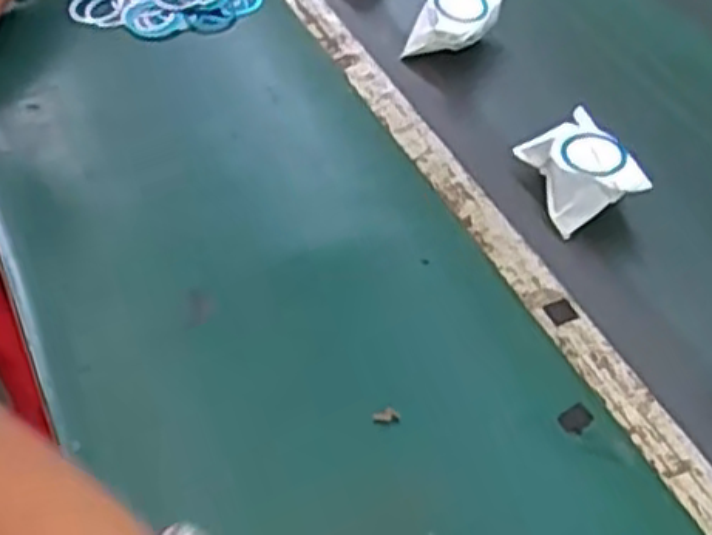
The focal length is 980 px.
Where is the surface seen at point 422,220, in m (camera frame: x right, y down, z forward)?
(0.056, -0.040, 0.831)

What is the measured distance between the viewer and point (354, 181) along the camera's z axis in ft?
2.87

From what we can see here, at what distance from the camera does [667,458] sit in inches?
25.93

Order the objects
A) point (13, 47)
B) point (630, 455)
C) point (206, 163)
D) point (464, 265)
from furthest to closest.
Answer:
1. point (13, 47)
2. point (206, 163)
3. point (464, 265)
4. point (630, 455)

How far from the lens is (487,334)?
2.385ft

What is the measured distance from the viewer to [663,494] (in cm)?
64.7

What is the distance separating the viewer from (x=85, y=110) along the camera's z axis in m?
0.93

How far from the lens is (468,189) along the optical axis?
33.19 inches

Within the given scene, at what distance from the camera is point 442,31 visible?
3.140 ft

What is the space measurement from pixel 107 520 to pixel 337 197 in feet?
1.89

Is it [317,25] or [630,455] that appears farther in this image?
[317,25]

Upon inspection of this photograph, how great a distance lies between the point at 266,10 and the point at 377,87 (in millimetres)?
180

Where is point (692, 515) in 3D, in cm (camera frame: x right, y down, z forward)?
(21.9, 16.1, 63.4)

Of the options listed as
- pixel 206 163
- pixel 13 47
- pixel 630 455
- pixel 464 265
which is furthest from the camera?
pixel 13 47

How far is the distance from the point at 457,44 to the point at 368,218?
0.24 metres

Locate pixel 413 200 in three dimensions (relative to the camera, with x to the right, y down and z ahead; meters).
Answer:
(0.049, -0.058, 0.850)

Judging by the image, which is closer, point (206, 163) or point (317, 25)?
point (206, 163)

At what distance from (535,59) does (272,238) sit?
1.096ft

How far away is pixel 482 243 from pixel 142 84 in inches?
14.90

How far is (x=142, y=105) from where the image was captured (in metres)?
0.93

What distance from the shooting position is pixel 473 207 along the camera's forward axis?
0.83m

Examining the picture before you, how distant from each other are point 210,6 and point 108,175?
0.844 feet

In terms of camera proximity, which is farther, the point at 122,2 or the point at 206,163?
the point at 122,2
